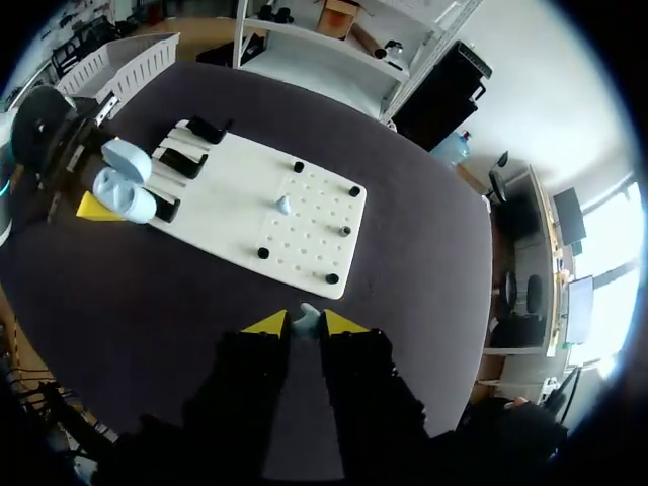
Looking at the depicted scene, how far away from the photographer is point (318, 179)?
0.274 meters

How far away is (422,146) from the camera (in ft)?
4.690

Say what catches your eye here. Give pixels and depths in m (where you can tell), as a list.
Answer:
- case (123, 182)
- board (234, 217): 0.229 m
- small light blue earbud (306, 317)

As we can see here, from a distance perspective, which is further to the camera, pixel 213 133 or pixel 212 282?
pixel 213 133

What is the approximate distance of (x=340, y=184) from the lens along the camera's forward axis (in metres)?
0.282

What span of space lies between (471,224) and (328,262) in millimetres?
354

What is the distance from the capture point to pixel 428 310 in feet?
0.908

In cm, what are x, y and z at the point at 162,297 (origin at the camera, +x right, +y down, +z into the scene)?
(-16.3, 6.7, 18.7)

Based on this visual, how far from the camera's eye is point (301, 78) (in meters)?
1.222

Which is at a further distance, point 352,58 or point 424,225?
point 352,58

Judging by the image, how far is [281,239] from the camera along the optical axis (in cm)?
23.8

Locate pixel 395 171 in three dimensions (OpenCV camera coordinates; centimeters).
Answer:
(14.3, -11.0, 33.4)

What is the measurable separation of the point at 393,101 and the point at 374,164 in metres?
1.179

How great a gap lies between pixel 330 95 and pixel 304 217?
4.476 ft

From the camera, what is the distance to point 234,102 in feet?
0.938

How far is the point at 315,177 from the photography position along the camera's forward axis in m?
0.274

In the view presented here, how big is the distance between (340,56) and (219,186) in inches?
69.87

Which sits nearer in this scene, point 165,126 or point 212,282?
point 212,282
